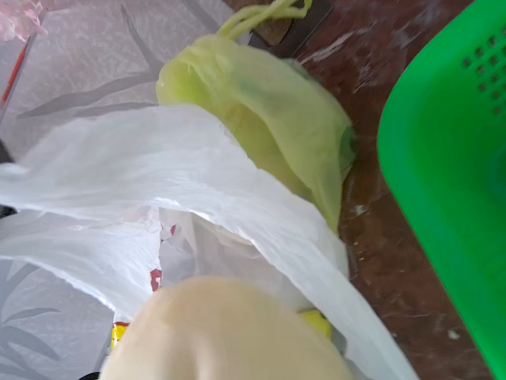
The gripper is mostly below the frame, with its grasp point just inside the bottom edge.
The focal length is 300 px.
Prompt: In the image from the wrist camera, what shift lines the gripper up on the yellow-green bag at <274, 118>?
A) 38 mm right; 30 mm down
B) 38 mm right; 30 mm up
C) 38 mm left; 30 mm down
D) 38 mm left; 30 mm up
Response: B

Prompt: Which way is the knot at <267, 10> from the fingertips, left or right, and how far?
A) 36 mm right
B) 36 mm left
Response: A

Prompt: How far forward of the tool tip is the yellow-green bag at <274, 118>, along the tool axis?
A) 122 mm
B) 212 mm
Response: B

Prompt: Operator here: in the gripper camera, should I jog up or down to aim at the knot at <267, 10>?
A) up
B) down
Response: A

Prompt: Along the approach direction, how far must the gripper still advance to reach the knot at <267, 10>?
A) 599 mm
B) 291 mm
Response: B

